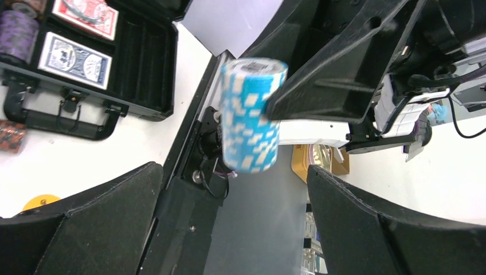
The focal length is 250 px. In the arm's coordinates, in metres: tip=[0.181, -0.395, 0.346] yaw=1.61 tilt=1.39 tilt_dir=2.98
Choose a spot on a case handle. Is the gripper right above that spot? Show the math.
Case handle: pixel (57, 120)
Where the gripper would land: (68, 213)
Gap right in the picture ≈ -0.052 m
Gap up in the picture ≈ 0.121 m
Picture right, in the arm's axes = (cos(yaw), sin(yaw)) = (cos(1.61), sin(1.61)) = (-0.039, 0.999)
Picture up, in the arm's axes = (-sin(yaw), cos(yaw)) = (-0.999, -0.039)
Move = gap right * picture right + gap up * picture up = -0.052 * (-0.039, 0.999) + 0.121 * (-0.999, -0.039) = (-0.119, -0.057) m
Goal = tip + move = (0.181, -0.395) + (-0.119, -0.057) = (0.062, -0.452) m
Length of the move = sqrt((-0.119)^2 + (-0.057)^2) = 0.132 m
Lined up (within 0.02 m)? 0.132 >= 0.02, so no
